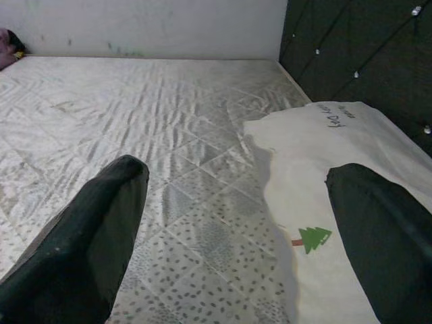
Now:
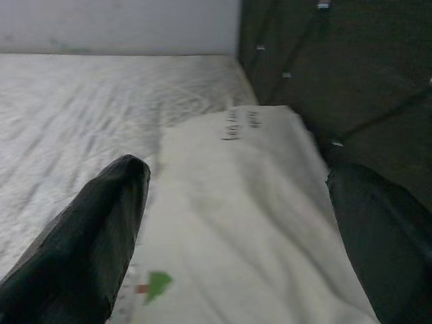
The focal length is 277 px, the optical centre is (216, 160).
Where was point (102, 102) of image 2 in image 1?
[171, 100]
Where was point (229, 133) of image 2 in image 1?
[332, 121]
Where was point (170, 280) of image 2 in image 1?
[328, 232]
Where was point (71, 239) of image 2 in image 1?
on the gripper
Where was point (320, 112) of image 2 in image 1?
[409, 105]
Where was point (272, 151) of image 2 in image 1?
[379, 136]
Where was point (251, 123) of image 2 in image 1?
[346, 114]
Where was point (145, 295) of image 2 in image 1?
[303, 246]
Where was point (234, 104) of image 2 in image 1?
[291, 104]
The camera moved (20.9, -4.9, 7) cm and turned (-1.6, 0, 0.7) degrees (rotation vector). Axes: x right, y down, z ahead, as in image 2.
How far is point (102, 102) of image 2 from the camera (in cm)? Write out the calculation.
Same point in image 1: (171, 100)
Lens distortion: small
Without the rotation = (171, 100) rotated by (1.6, 0, -0.7) degrees = (170, 92)
Shift in x = 170 − 102 = 68 px
Pixels from centre = 170 − 216 = -46 px
Depth = (focal length × move right − pixels from centre × move ahead) / shift = (277 × 20.9 − (-46) × 7) / 68 = (5789.3 − (-322)) / 68 = 6111.3 / 68 = 89.9 cm
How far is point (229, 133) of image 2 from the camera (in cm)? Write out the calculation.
Same point in image 1: (332, 121)
Lens distortion: small
Without the rotation = (332, 121) rotated by (1.6, 0, -0.7) degrees = (332, 112)
Shift in x = 332 − 229 = 103 px
Pixels from centre = 332 − 216 = 116 px
Depth = (focal length × move right − pixels from centre × move ahead) / shift = (277 × 20.9 − 116 × 7) / 103 = (5789.3 − 812) / 103 = 4977.3 / 103 = 48.3 cm
